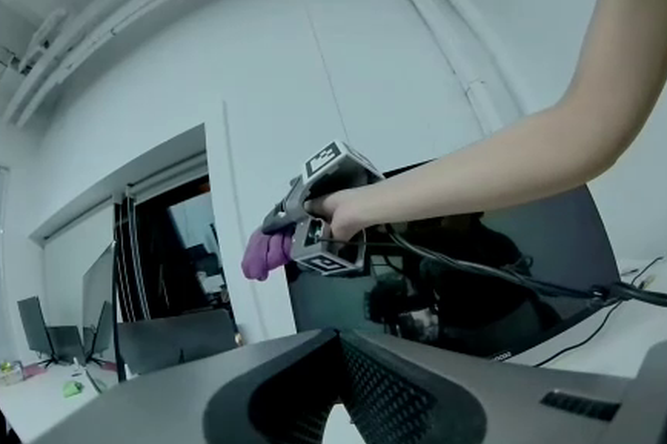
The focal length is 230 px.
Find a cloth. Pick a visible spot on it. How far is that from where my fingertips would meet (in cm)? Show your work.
Where the fingertips would meet: at (358, 319), depth ≈ 11.0 cm
Cloth: at (269, 252), depth ≈ 33.2 cm
Ahead = object depth - fingertip depth = 33.2 - 11.0 = 22.2 cm
Right of the fingertips ≈ -11.5 cm
Down from the fingertips ≈ 0.5 cm
Distance = sqrt(ahead^2 + right^2 + down^2) = sqrt(22.2^2 + (-11.5)^2 + 0.5^2) = 25.0 cm
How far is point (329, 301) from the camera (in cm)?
38.0
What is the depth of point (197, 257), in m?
1.071
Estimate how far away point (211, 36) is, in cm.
105.0
